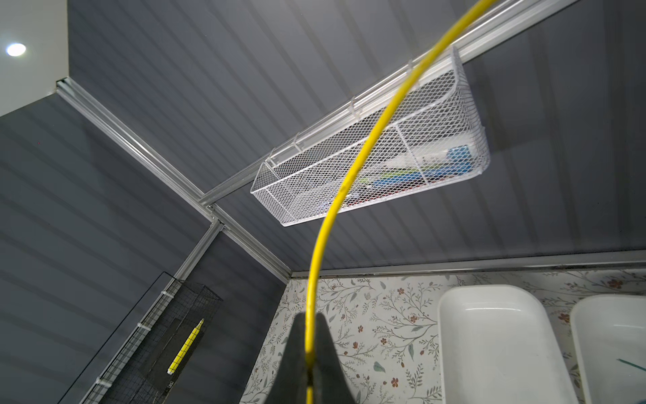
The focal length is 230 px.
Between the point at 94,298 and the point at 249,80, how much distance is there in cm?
65.2

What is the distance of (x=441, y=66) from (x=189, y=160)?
26.93 inches

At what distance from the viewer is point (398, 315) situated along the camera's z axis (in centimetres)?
57.4

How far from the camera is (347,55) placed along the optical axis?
1.142ft

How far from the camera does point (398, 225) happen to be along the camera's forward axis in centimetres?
57.7

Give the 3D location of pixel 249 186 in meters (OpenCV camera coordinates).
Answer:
(-0.187, -0.031, 0.685)

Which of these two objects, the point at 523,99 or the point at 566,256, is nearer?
the point at 523,99

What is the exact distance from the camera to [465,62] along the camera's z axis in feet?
0.937

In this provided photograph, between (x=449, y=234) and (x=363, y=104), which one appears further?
(x=449, y=234)

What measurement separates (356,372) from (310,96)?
601 mm

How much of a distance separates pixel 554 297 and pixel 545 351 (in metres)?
0.097

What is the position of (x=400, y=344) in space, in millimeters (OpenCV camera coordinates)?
(207, 324, 528)

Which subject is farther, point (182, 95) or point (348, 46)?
point (182, 95)

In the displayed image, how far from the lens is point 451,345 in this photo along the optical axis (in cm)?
44.8

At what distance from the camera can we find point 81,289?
0.573 meters

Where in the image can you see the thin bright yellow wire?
[317,253]

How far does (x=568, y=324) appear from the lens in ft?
1.254

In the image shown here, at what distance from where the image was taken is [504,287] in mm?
416
